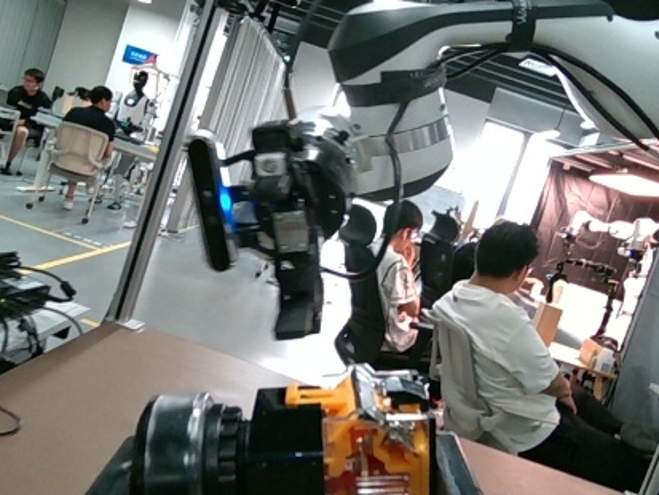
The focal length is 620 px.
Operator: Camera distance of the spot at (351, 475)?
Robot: 14.0 cm
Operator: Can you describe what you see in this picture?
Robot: A robot arm hangs over a brown table in a bright lab, with a black and orange device in the foreground and several people sitting on chairs in the background.
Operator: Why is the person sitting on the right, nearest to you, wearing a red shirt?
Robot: The person sitting nearest to you on the right is actually wearing a white shirt.
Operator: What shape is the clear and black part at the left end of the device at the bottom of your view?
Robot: Roughly cylindrical
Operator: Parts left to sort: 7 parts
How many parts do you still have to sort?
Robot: I still have 7 parts left to sort.
